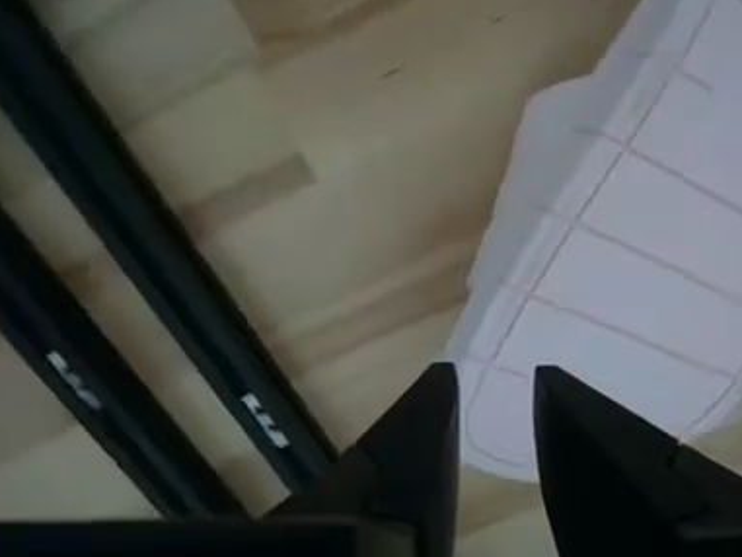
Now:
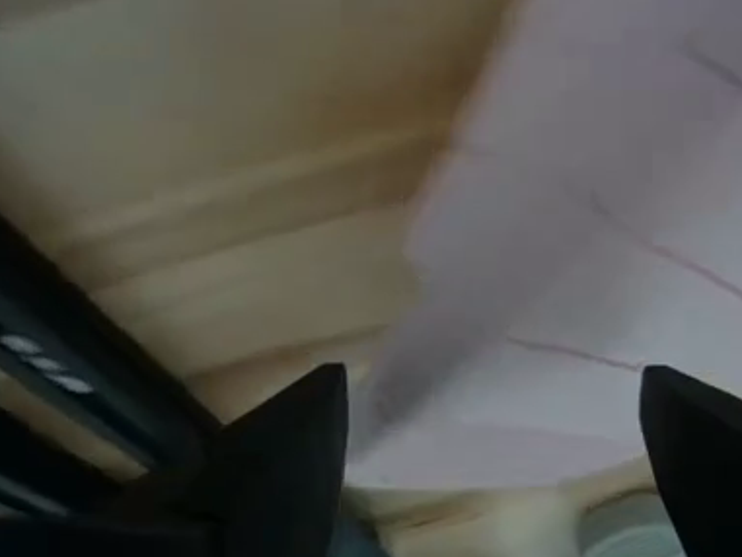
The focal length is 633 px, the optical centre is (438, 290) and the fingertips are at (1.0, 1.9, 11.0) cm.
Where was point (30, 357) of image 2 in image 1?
[258, 414]
